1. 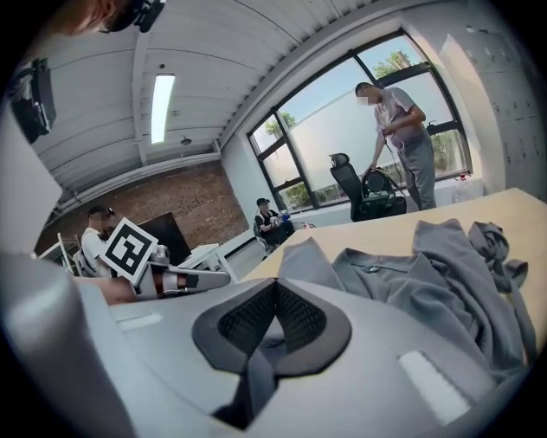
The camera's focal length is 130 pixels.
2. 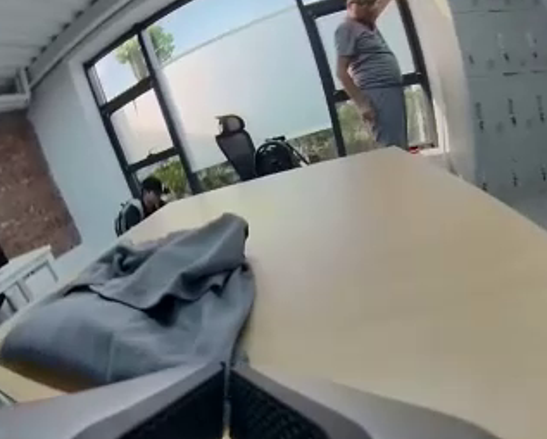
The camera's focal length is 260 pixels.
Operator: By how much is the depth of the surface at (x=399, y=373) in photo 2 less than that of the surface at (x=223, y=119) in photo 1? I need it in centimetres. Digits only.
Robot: 202.9
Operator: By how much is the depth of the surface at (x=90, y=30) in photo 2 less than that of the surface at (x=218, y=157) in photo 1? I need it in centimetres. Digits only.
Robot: 99.9
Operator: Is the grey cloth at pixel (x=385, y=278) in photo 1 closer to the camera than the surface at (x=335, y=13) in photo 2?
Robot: yes
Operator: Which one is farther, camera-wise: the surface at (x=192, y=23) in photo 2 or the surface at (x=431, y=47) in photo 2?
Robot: surface at (x=192, y=23) in photo 2
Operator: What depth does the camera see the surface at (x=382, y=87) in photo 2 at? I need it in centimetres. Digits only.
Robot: 157.4
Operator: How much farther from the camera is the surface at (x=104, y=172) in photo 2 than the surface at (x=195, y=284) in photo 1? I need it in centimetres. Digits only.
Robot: 256.0
